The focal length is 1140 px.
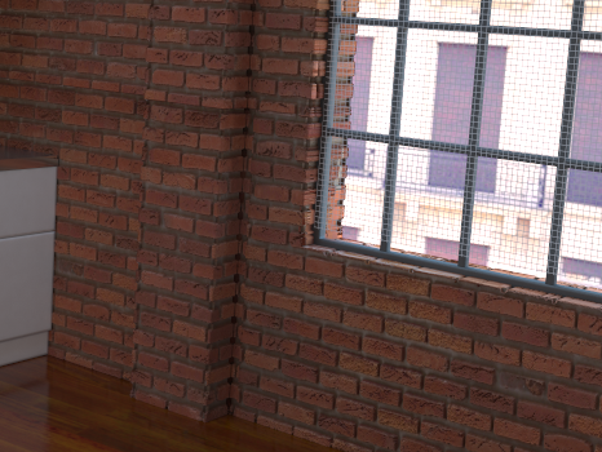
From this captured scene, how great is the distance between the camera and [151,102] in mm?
4231

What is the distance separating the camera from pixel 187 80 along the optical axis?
4.10m

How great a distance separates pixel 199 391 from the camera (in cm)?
424

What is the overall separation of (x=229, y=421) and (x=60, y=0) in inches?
72.9

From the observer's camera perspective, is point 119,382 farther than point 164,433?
Yes

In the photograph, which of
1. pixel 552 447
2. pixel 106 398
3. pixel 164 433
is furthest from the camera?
pixel 106 398

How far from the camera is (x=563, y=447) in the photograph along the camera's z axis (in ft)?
11.6

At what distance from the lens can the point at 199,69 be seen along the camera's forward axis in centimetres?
408

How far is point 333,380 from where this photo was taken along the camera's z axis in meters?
4.02

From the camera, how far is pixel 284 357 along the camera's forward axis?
4.16 meters

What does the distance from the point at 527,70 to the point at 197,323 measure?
3.64 m

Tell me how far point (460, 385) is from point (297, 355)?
66 cm

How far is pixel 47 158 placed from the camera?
15.4 feet

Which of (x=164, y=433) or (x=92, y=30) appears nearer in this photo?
(x=164, y=433)

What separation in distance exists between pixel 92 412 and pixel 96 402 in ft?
0.37

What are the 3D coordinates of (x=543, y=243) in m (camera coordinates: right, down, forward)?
(1.53, 0.11, 7.19)

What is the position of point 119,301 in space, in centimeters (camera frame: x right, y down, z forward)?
(-74, 30, 462)

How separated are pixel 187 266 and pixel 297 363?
538mm

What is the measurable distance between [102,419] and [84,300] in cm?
71

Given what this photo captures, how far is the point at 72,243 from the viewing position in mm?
4753

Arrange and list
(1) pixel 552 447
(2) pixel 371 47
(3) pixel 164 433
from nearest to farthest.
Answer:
(1) pixel 552 447 → (3) pixel 164 433 → (2) pixel 371 47

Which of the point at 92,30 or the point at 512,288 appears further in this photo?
the point at 92,30

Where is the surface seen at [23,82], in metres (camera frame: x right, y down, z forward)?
(-1.19, -0.62, 4.84)
